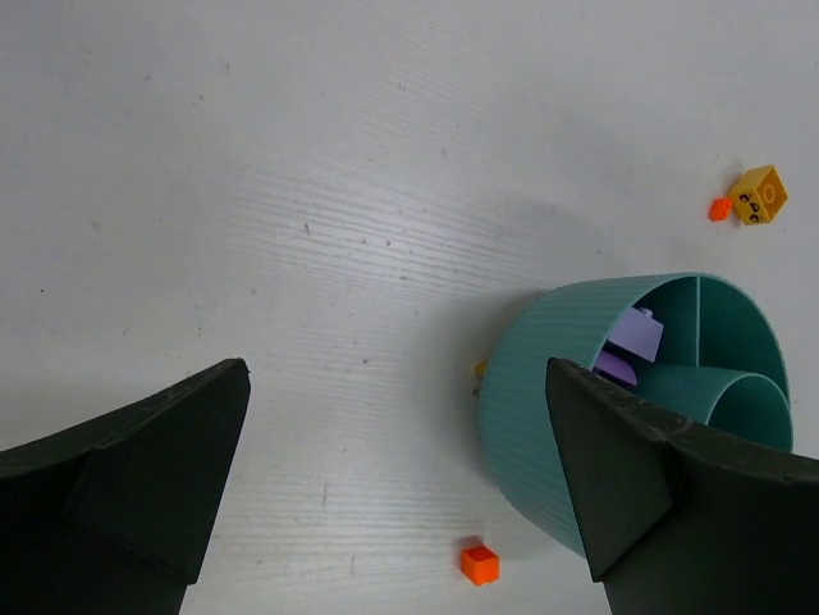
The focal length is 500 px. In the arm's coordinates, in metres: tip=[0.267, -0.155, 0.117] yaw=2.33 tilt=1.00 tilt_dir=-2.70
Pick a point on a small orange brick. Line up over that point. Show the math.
Small orange brick: pixel (479, 563)
Going straight down, the gripper lands at: (308, 355)
Offset right in the image: about 0.092 m
Offset up in the image: about -0.116 m
Image right, in the arm's axes = (cos(yaw), sin(yaw)) = (cos(2.33), sin(2.33)) = (-0.688, 0.725)
Image up, in the arm's axes = (-sin(yaw), cos(yaw)) = (-0.725, -0.688)
Move = offset right * image right + offset up * image up = 0.092 * (-0.688, 0.725) + (-0.116) * (-0.725, -0.688) = (0.021, 0.147) m
New position = tip + move = (0.267, -0.155) + (0.021, 0.147) = (0.288, -0.008) m
Distance to move = sqrt(0.021^2 + 0.147^2) = 0.148 m
Lined up to begin with (within 0.02 m)? 0.148 >= 0.02, so no
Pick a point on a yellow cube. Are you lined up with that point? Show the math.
Yellow cube: pixel (758, 195)
Going straight down, the gripper lands at: (308, 355)
Offset right in the image: about 0.325 m
Offset up in the image: about 0.109 m
Image right, in the arm's axes = (cos(yaw), sin(yaw)) = (cos(2.33), sin(2.33)) = (-0.688, 0.725)
Image up, in the arm's axes = (-sin(yaw), cos(yaw)) = (-0.725, -0.688)
Move = offset right * image right + offset up * image up = 0.325 * (-0.688, 0.725) + 0.109 * (-0.725, -0.688) = (-0.303, 0.161) m
New position = tip + move = (0.267, -0.155) + (-0.303, 0.161) = (-0.036, 0.006) m
Distance to move = sqrt((-0.303)^2 + 0.161^2) = 0.343 m
Lined up (within 0.02 m)? 0.343 >= 0.02, so no
